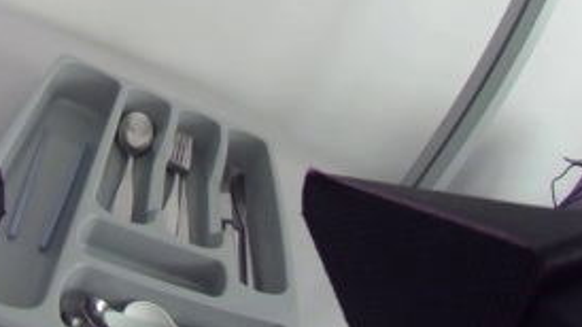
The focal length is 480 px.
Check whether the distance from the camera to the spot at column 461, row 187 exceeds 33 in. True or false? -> true
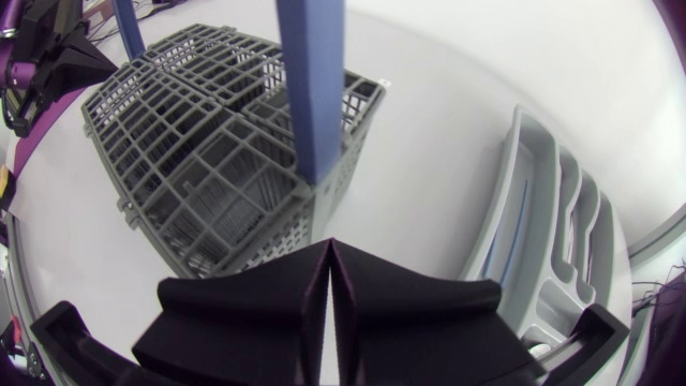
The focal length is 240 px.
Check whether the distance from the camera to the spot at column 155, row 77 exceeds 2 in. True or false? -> true
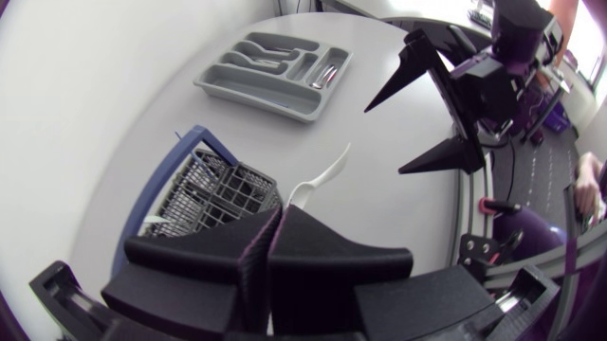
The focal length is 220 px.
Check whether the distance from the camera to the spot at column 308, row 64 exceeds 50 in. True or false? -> false
